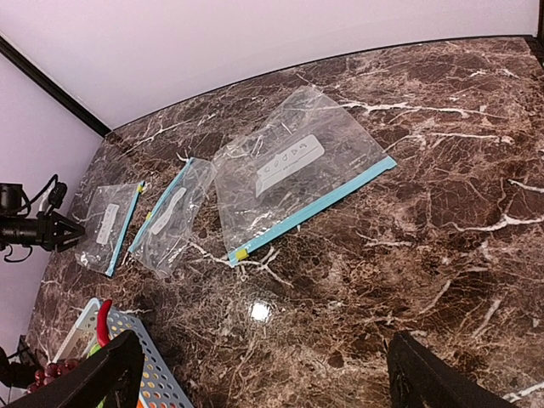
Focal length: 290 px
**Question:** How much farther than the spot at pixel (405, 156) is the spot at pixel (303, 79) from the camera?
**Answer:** About 6.3 inches

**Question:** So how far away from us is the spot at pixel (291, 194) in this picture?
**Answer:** About 14.1 inches

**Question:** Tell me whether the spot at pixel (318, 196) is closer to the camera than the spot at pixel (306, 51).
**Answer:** Yes

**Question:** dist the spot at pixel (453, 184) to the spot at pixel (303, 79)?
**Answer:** About 12.3 inches

